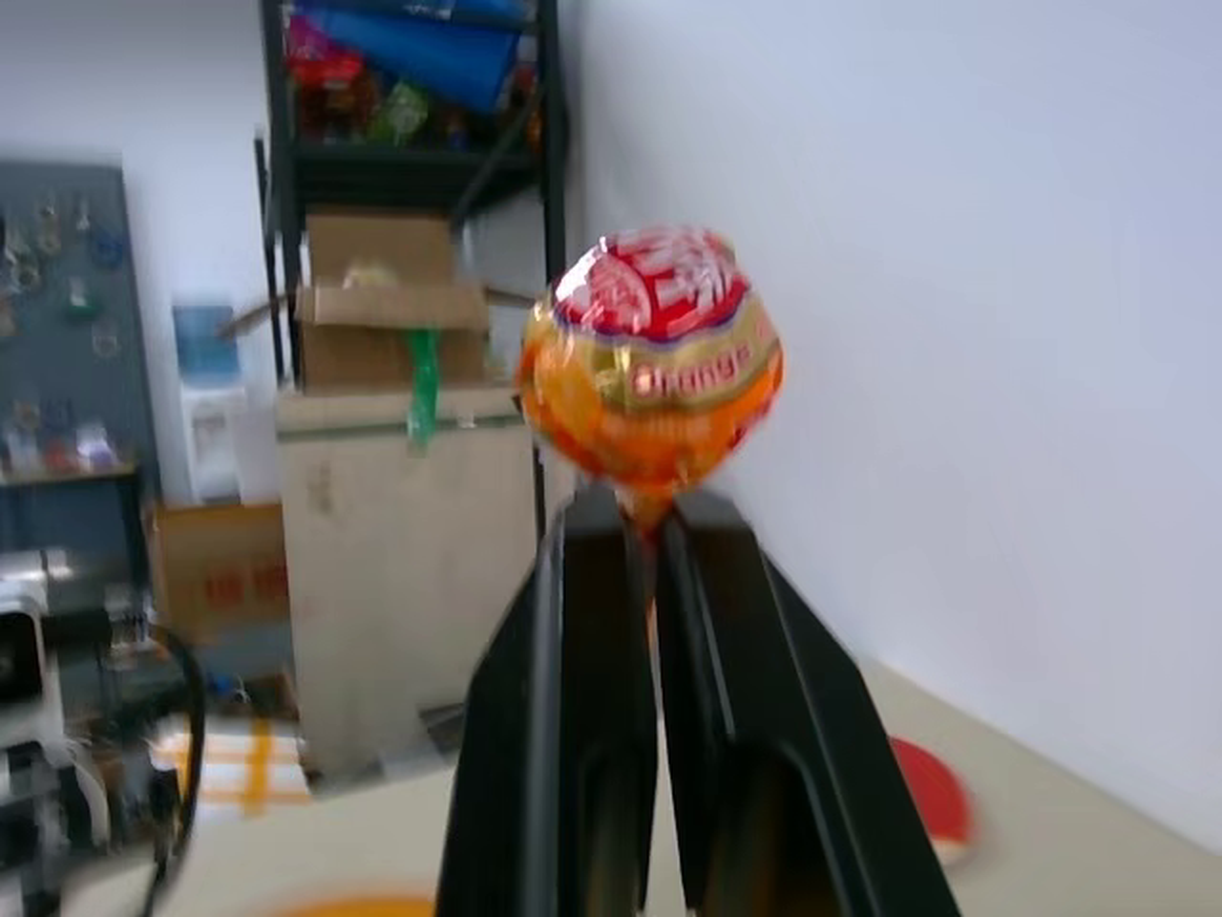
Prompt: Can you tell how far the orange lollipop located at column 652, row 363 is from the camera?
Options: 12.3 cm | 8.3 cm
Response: 8.3 cm

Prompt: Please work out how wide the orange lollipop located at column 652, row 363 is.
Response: 2.9 cm

